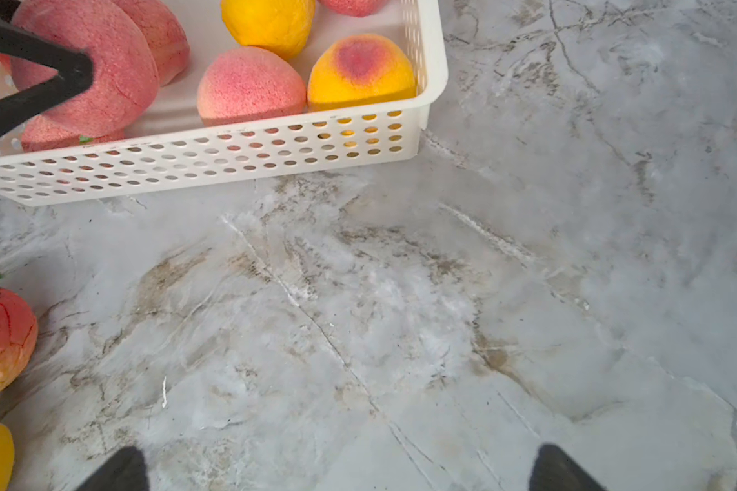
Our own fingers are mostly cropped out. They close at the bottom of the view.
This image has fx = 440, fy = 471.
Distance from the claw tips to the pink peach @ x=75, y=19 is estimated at 0.24 meters.
